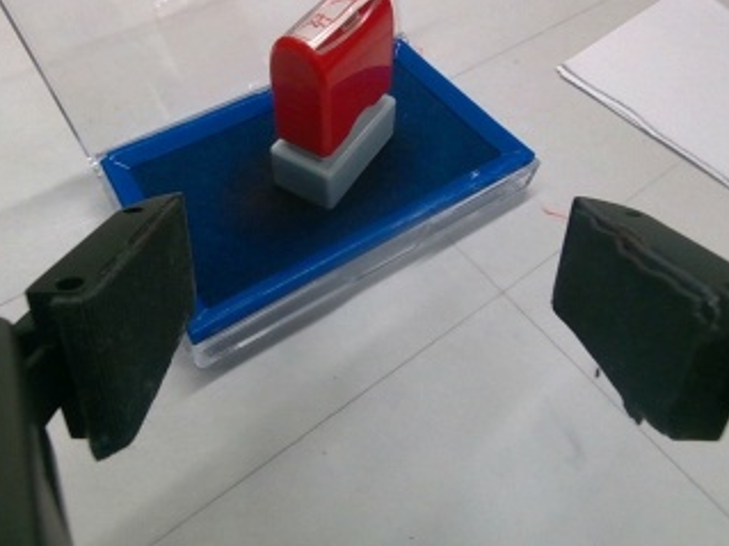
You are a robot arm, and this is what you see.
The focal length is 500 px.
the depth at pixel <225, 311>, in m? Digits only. 0.142
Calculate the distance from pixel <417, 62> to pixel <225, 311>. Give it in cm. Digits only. 13.0
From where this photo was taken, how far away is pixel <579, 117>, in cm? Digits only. 21.4
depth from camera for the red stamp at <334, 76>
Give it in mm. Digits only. 135
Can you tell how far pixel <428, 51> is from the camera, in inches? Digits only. 9.2
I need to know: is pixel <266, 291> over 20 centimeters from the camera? No.
